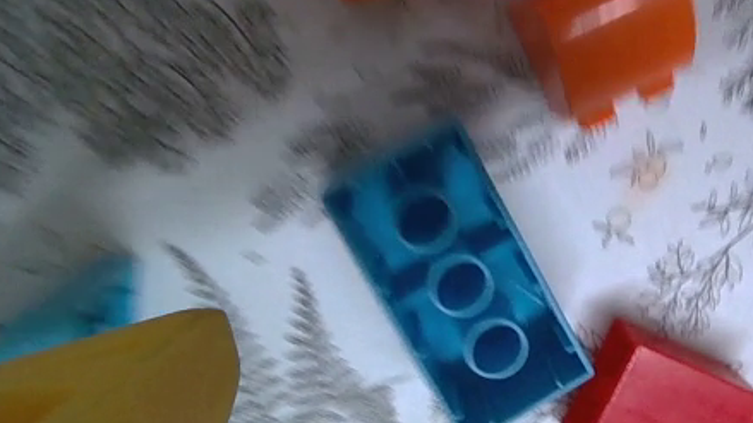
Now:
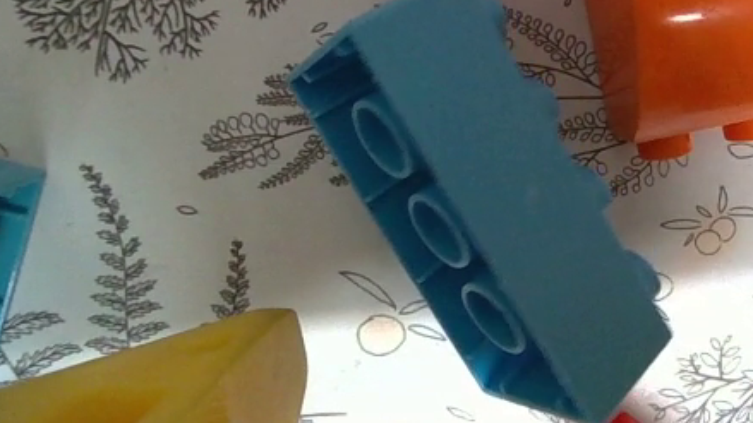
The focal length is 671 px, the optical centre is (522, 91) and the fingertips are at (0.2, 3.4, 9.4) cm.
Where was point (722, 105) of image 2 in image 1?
[628, 80]
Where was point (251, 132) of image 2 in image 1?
[288, 187]
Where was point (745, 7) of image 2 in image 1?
[623, 13]
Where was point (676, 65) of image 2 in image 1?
[587, 63]
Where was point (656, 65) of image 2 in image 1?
[572, 67]
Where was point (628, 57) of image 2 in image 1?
[552, 63]
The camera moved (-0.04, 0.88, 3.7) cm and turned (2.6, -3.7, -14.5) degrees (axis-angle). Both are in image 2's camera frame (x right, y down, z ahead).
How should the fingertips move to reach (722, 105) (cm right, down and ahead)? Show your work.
Same point in image 1: (628, 80)
Lens distortion: small
With the camera's turn undone = (628, 80) rotated by (-2.6, 3.7, 14.5) degrees = (668, 143)
Shift in x = 668 - 722 = -54 px
Pixels from centre = 668 - 522 = 146 px
Depth = (focal length * move right - pixels from centre * move ahead) / shift = (671 * (-0.04) - 146 * 3.7) / (-54) = (-26.84 - 540.2) / (-54) = -567.04 / (-54) = 10.5 cm
Right of the camera = (x - centre x) * depth / focal length = (722 - 522) * 10.5 / 671 = 3.1 cm
Down from the camera = (y - centre y) * depth / focal length = (105 - 91) * 10.5 / 671 = 0.2 cm
From the fingertips = (right, down, depth) - fingertips = (3.1, 0.2, 10.5) - (0.2, 3.4, 9.4) = (2.9, -3.2, 1.1) cm
Between the fingers? no
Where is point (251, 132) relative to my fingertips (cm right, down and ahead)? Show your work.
Same point in image 1: (288, 187)
Lens distortion: small
With the camera's turn undone = (288, 187) rotated by (-2.6, 3.7, 14.5) degrees = (314, 160)
Shift in x = 314 - 251 = 63 px
Pixels from centre = 314 - 522 = -208 px
Depth = (focal length * move right - pixels from centre * move ahead) / shift = (671 * (-0.04) - (-208) * 3.7) / 63 = (-26.84 - (-769.6)) / 63 = 742.76 / 63 = 11.8 cm
Right of the camera = (x - centre x) * depth / focal length = (251 - 522) * 11.8 / 671 = -4.8 cm
Down from the camera = (y - centre y) * depth / focal length = (132 - 91) * 11.8 / 671 = 0.7 cm
From the fingertips = (right, down, depth) - fingertips = (-4.8, 0.7, 11.8) - (0.2, 3.4, 9.4) = (-5.0, -2.7, 2.4) cm
Between the fingers? no
